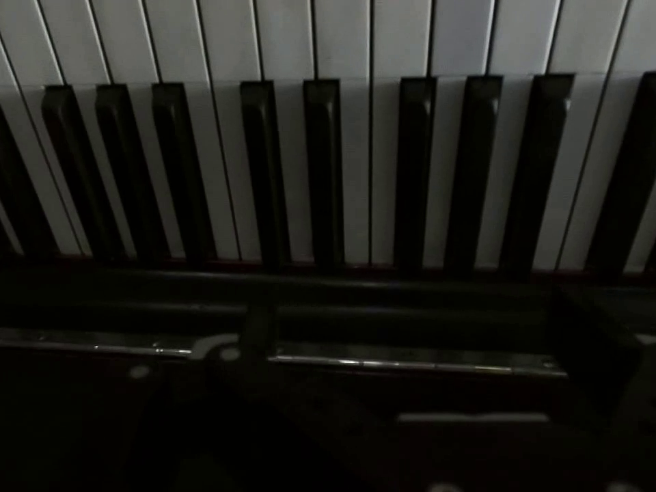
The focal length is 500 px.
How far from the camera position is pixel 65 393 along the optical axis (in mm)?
242

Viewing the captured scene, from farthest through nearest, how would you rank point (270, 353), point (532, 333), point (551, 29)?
point (532, 333), point (551, 29), point (270, 353)

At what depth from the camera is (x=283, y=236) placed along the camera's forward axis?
256mm

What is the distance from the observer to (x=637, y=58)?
198mm

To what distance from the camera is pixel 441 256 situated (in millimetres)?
256

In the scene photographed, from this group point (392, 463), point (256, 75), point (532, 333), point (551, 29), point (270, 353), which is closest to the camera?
point (392, 463)

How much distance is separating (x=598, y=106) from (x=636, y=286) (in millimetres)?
92

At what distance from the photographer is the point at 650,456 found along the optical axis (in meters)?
0.077

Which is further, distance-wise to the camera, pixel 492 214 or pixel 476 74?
pixel 492 214

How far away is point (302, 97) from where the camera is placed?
8.63 inches

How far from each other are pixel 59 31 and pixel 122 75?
3.1cm

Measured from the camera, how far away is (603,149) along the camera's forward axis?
219mm

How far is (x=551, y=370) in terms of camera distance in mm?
233

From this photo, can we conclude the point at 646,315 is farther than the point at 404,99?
Yes

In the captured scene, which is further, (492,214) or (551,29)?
(492,214)

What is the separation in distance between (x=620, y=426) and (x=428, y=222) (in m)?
0.166

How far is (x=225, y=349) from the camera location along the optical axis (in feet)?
0.378

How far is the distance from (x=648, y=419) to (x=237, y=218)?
0.203 meters

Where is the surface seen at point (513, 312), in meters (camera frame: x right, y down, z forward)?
(0.088, 0.032, 0.242)

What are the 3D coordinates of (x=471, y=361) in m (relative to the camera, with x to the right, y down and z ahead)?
(0.068, 0.055, 0.241)

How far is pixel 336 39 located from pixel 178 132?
8.1 centimetres

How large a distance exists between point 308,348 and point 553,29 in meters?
0.174

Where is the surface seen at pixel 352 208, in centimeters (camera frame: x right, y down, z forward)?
(1.2, -1.9, 24.6)
